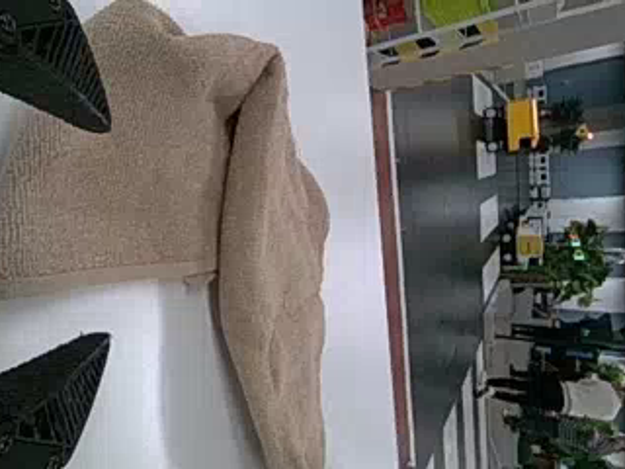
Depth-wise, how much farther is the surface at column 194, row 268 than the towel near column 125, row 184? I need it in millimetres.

Something like 51 mm.

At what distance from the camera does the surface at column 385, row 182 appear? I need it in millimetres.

Its depth is about 3012 mm.

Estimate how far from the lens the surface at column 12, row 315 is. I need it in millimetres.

The camera is 184 mm from the surface at column 12, row 315.

